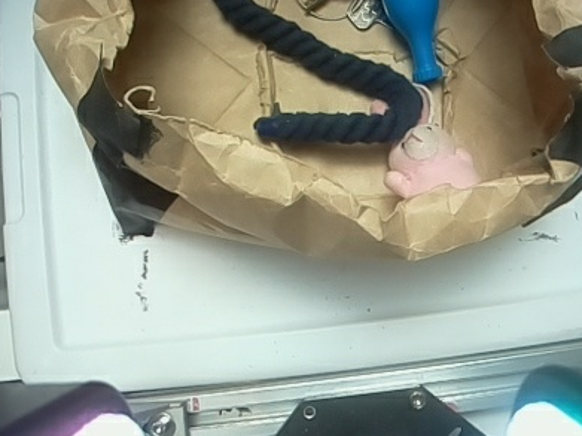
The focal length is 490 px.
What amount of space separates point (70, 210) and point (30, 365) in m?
0.097

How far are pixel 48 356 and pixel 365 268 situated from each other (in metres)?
0.198

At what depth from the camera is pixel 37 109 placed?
312 mm

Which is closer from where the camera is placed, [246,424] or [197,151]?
[197,151]

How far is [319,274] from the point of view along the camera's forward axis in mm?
289

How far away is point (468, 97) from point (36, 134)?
26.6 cm

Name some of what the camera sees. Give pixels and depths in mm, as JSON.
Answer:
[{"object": "white lid", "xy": [308, 307], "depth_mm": 287}]

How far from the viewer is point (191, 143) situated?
19.3cm

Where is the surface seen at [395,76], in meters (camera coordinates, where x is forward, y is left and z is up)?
(0.281, -0.059, 0.081)

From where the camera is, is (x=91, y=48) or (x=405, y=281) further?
(x=405, y=281)

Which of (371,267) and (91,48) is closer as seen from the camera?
(91,48)

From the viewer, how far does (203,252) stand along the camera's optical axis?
0.967ft

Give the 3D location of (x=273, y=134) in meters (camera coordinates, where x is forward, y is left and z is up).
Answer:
(0.278, 0.010, 0.047)

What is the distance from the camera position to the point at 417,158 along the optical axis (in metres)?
0.262

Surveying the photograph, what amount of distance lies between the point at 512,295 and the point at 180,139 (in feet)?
0.683

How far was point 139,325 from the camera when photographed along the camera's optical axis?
0.292 m

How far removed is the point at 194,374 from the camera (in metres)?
0.287

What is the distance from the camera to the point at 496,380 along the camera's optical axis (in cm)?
27.5
